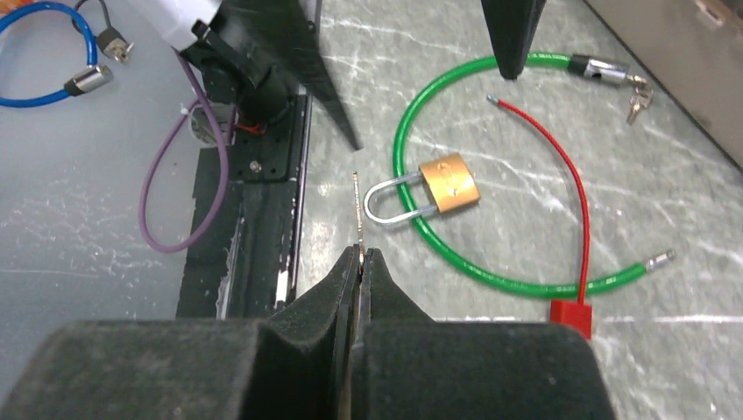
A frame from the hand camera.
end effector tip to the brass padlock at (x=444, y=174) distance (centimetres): 25.6
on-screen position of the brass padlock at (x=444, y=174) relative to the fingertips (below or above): above
